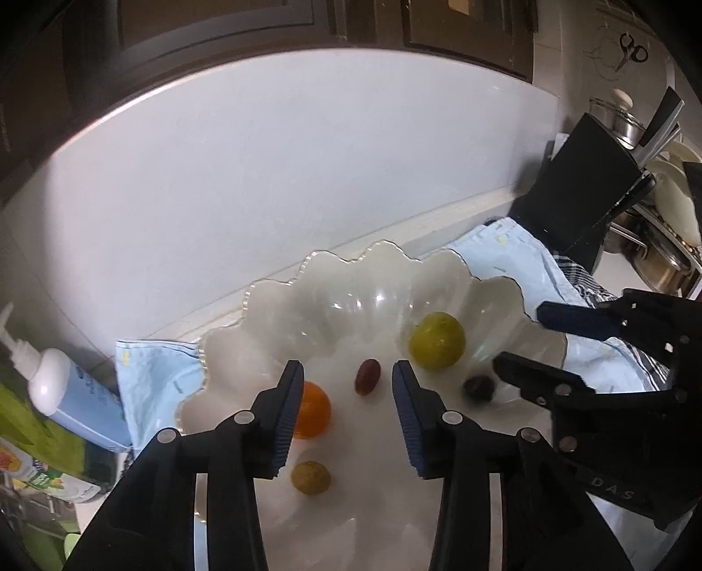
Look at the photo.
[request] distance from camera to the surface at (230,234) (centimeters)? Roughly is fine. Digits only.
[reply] 20
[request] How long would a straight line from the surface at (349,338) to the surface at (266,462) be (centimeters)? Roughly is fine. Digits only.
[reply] 18
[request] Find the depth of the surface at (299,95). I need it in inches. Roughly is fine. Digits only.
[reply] 6
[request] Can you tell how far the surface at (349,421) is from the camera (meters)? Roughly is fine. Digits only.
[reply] 0.20
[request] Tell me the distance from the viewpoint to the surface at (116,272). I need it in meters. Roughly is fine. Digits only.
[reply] 0.15
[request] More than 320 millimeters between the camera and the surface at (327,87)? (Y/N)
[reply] N.
